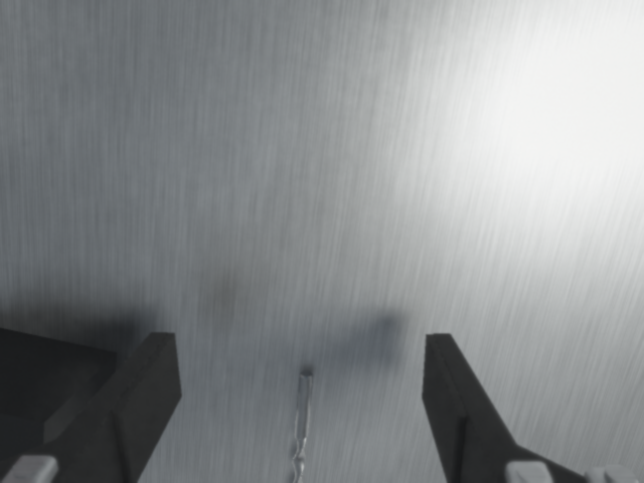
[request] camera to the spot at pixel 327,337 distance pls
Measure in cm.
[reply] 15.9 cm
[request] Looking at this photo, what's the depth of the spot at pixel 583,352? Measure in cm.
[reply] 15.4 cm
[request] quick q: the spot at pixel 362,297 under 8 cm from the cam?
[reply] no
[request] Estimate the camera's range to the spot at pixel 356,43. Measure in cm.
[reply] 13.5 cm
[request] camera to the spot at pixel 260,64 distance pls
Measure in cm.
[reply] 13.8 cm
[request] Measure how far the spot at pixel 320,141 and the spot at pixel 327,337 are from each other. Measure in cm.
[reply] 6.7 cm
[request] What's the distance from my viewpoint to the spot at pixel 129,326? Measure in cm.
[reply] 16.3 cm
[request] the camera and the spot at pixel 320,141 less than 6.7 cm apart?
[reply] no
